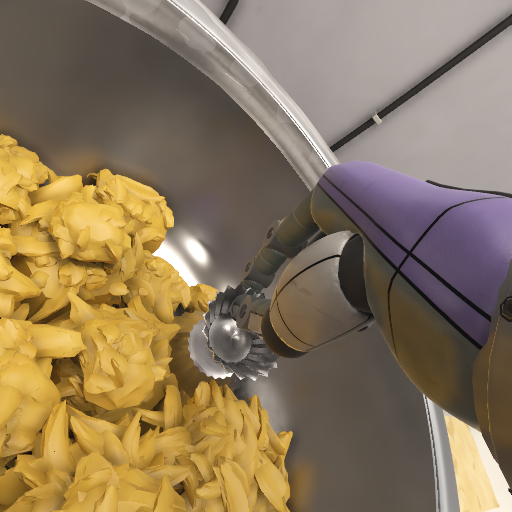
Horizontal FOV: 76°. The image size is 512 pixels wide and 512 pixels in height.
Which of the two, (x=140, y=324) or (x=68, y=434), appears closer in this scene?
(x=68, y=434)

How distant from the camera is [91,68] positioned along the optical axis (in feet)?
0.61

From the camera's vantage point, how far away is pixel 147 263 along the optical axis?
211 millimetres

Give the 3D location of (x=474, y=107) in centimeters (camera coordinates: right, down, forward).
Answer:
(51.3, -34.9, 77.3)

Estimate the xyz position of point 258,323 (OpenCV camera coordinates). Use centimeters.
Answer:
(0.1, 2.9, 14.2)

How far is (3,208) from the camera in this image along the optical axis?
0.494 feet

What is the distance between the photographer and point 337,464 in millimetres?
184

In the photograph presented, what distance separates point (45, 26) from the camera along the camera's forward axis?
16.0 centimetres

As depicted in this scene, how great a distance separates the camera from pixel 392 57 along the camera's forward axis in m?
0.72

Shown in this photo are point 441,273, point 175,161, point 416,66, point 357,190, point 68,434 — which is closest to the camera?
point 441,273

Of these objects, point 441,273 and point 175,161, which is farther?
point 175,161

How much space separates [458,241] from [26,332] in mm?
138

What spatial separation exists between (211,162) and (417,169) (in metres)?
0.82

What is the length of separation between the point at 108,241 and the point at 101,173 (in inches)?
3.17

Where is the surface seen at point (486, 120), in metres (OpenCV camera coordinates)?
(0.554, -0.326, 0.791)

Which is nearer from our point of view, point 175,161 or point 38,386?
point 38,386

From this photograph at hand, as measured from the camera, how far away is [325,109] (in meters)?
0.81

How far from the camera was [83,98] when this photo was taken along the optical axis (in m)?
0.20

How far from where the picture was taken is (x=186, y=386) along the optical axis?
192 mm

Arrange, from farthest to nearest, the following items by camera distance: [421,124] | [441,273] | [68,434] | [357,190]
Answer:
[421,124] > [68,434] > [357,190] > [441,273]

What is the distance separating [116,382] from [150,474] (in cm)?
3.6

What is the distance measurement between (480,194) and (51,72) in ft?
0.68

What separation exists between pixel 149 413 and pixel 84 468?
0.158 feet
